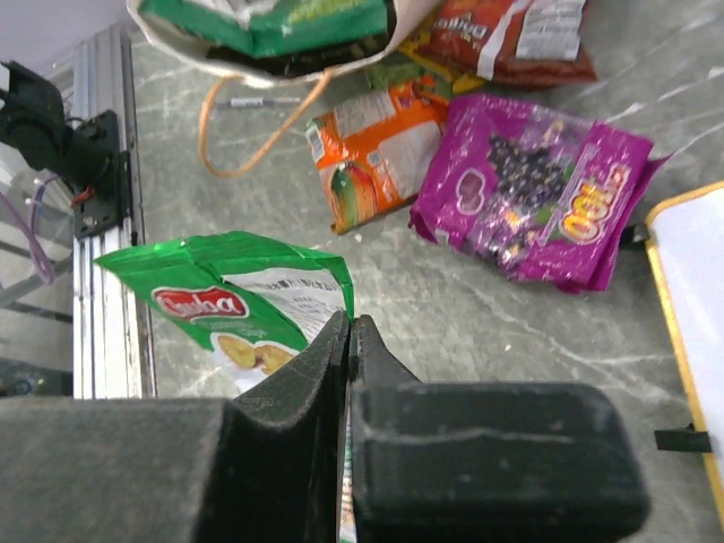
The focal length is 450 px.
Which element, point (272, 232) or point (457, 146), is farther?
point (272, 232)

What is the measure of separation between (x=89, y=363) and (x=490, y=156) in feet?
1.59

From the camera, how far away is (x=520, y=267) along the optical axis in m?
0.34

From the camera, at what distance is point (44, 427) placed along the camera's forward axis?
33mm

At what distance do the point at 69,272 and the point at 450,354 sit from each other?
0.52m

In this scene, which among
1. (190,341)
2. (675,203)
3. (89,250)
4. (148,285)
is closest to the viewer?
(148,285)

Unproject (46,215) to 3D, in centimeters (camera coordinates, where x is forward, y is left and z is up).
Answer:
(61.9, 45.5, 7.4)

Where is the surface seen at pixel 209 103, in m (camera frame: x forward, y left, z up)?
(0.586, 0.213, 0.218)

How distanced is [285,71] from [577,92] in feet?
0.93

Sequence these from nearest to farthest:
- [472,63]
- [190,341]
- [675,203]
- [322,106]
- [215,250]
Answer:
[215,250]
[675,203]
[472,63]
[190,341]
[322,106]

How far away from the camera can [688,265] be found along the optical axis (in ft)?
1.02

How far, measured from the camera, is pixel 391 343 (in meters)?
0.40

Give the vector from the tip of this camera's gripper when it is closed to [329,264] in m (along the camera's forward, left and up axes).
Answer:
(0.005, 0.011, 0.018)

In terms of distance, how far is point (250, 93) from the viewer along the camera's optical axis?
1.872 ft

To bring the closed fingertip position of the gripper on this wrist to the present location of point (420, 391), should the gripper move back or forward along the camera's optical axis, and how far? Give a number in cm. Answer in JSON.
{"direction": "back", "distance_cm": 11.4}

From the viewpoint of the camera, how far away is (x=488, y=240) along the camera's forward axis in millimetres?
352

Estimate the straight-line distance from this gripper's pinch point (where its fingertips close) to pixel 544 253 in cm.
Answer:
22.9

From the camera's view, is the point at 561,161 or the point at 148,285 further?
the point at 561,161

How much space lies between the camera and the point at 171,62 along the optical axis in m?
0.65

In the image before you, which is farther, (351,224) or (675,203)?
(351,224)

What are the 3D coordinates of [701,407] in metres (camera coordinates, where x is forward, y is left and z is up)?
(0.291, -0.220, -0.092)

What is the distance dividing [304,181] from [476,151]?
0.20 metres

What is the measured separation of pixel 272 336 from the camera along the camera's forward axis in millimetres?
196

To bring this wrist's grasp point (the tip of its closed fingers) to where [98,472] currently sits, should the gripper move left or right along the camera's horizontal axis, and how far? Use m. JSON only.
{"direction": "left", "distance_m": 0.016}

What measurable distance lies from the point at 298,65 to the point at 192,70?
383mm

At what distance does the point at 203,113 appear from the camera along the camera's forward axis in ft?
1.92

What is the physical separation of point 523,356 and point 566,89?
0.27 m
